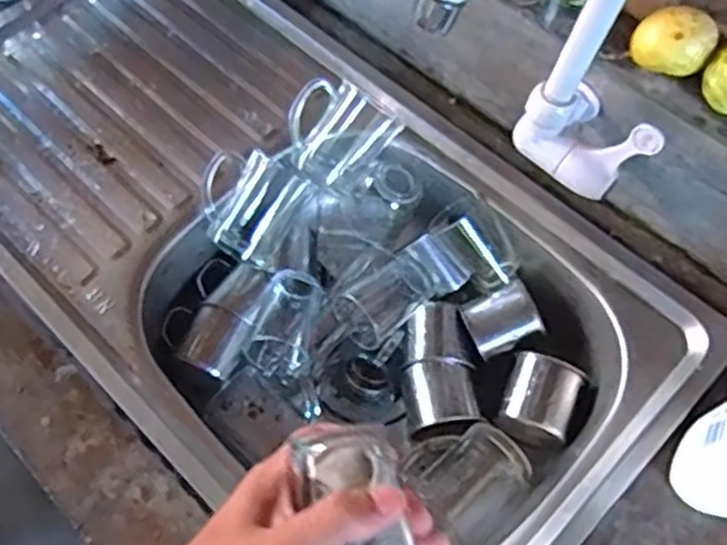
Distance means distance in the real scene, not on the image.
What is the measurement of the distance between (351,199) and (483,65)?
6.94 inches

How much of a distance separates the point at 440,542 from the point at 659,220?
0.413 metres

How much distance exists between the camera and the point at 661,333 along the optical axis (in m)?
0.644

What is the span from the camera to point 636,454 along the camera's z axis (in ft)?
1.936

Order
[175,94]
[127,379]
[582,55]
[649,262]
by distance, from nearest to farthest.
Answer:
1. [582,55]
2. [127,379]
3. [649,262]
4. [175,94]

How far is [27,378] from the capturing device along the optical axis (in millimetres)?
597

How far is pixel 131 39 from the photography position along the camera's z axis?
0.787m

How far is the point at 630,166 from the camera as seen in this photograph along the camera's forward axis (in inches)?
26.33

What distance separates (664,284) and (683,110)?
15.1 centimetres

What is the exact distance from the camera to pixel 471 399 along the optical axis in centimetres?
67.8

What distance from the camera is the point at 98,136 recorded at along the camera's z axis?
2.323ft

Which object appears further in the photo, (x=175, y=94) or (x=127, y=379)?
(x=175, y=94)

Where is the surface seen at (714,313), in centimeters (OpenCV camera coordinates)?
(29.1, 3.4, 65.4)

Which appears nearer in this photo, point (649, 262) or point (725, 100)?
point (725, 100)

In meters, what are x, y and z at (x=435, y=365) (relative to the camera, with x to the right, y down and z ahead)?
(0.064, 0.085, 0.691)

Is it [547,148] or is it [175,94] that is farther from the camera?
[175,94]

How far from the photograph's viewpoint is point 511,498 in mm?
651

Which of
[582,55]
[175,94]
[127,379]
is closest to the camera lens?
[582,55]

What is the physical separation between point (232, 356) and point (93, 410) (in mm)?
137

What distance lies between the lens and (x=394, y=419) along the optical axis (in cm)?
71.5

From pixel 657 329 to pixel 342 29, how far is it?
0.433 metres

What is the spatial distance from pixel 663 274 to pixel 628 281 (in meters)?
0.038

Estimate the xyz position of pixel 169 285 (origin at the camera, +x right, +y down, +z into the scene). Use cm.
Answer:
(-18.3, 1.2, 68.8)
